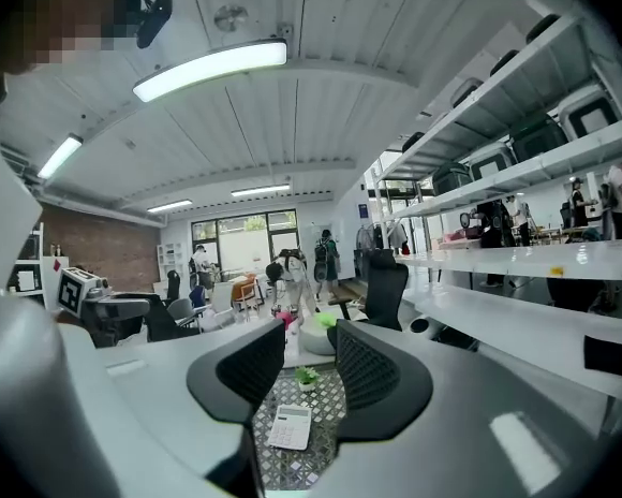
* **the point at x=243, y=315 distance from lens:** 124.7 inches
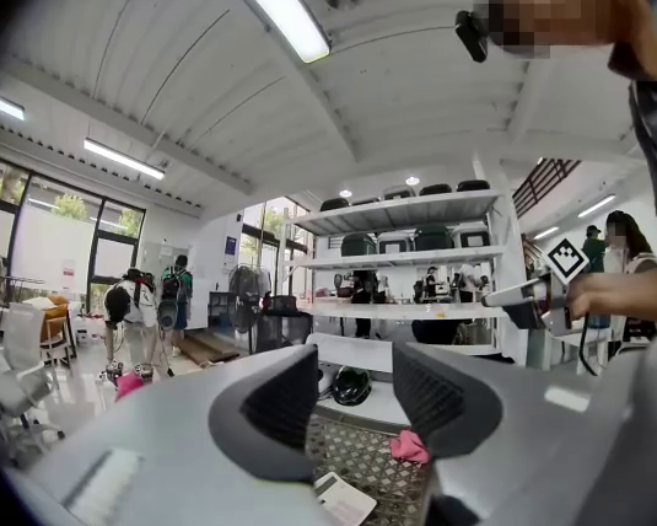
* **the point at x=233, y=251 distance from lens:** 182.9 inches
